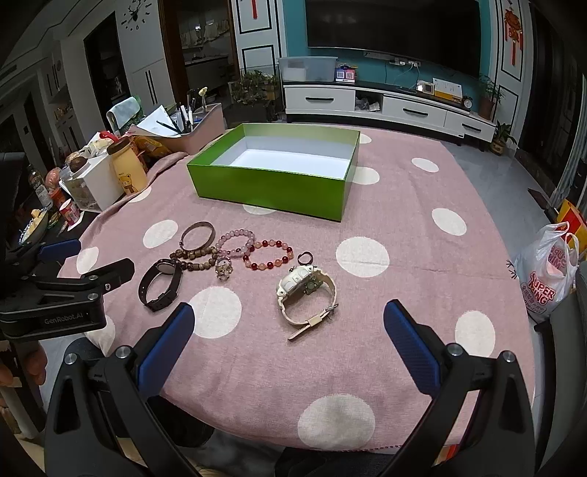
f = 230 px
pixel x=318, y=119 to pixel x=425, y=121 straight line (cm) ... 96.1
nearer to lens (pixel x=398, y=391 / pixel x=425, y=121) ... pixel x=398, y=391
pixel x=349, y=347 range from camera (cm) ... 20.8
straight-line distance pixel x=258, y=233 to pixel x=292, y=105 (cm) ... 180.0
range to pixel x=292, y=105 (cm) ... 172.3
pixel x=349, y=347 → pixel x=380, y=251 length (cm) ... 13.8
